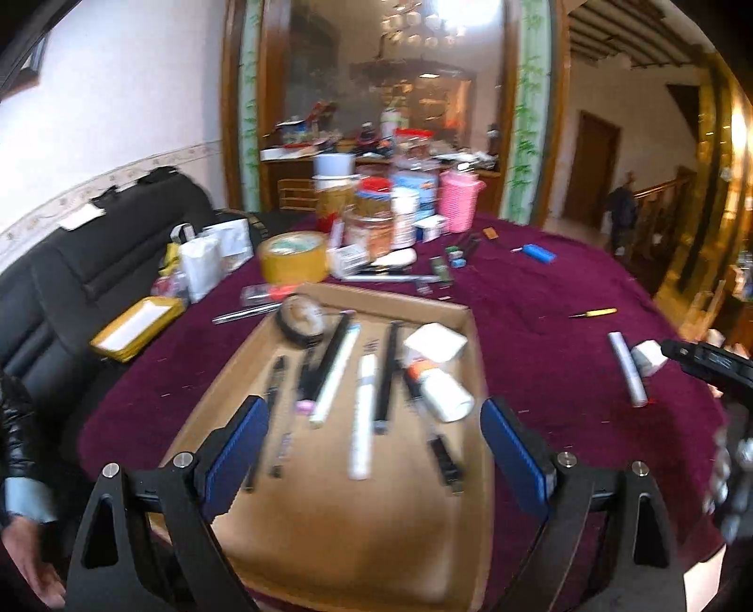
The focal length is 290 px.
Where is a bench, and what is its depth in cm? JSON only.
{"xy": [542, 301], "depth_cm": 41.8}
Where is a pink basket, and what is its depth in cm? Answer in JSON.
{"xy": [458, 199], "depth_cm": 58.8}
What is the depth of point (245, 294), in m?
0.367
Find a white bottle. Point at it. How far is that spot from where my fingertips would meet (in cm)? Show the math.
Where the fingertips would meet: pixel (374, 392), depth ≈ 13.1 cm
White bottle: pixel (446, 395), depth ≈ 22.8 cm
Forward = object depth − fingertip depth = 22.8 − 13.1 = 9.7 cm
Right of the fingertips ≈ 5.9 cm
Down from the fingertips ≈ 3.0 cm
Straight-line distance = √(forward² + right² + down²) = √(9.7² + 5.9² + 3.0²) = 11.7 cm
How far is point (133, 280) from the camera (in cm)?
81.4
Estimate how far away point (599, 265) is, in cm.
59.3
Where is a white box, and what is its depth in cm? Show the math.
Location: (436, 343)
Edge pixels: (405, 339), (461, 350)
Size in pixels = √((461 − 405)² + (350 − 339)²) = 57 px
Actual size ≈ 5.7 cm
Depth = focal length × actual size ÷ size in pixels = 290 × 5.7 ÷ 57 = 29.0 cm
